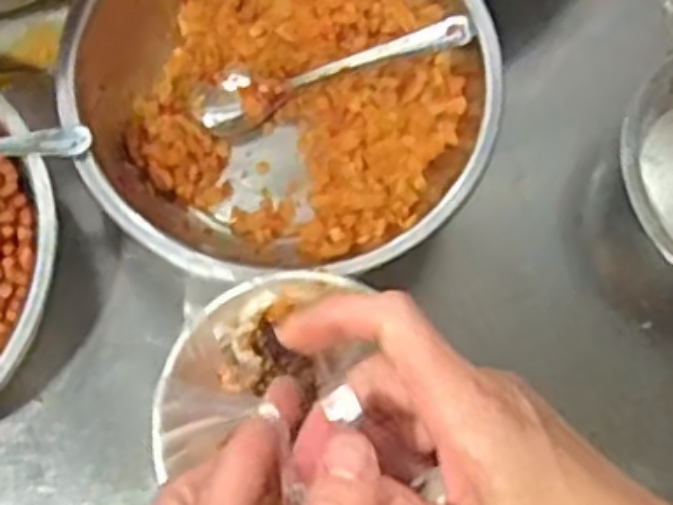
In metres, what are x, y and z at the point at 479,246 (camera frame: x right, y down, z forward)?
(0.078, -0.004, 0.553)

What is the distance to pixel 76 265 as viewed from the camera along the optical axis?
0.60 metres

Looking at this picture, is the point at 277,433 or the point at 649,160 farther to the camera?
the point at 649,160

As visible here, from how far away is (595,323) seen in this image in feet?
1.81

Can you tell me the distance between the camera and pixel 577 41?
58.2 cm

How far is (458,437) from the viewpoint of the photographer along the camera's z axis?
310mm

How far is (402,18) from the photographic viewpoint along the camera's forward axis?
0.52 metres

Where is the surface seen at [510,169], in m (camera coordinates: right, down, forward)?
(0.098, -0.047, 0.564)

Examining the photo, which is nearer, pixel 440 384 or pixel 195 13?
pixel 440 384

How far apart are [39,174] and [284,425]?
191 millimetres

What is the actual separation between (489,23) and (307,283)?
0.536ft

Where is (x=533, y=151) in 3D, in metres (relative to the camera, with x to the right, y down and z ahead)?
(0.111, -0.057, 0.565)

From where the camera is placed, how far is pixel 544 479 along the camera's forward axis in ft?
0.99

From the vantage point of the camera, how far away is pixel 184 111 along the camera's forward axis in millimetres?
546

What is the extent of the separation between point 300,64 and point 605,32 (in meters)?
0.18

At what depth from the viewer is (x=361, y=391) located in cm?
35.1

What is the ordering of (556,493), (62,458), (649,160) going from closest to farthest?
(556,493), (62,458), (649,160)

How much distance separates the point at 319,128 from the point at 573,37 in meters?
0.16

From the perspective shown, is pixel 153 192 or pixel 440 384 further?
pixel 153 192

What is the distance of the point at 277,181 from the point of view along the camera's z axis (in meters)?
0.55

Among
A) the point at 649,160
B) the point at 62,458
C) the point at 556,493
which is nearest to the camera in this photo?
the point at 556,493

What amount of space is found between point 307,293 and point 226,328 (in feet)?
0.13

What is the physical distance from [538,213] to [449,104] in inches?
3.45
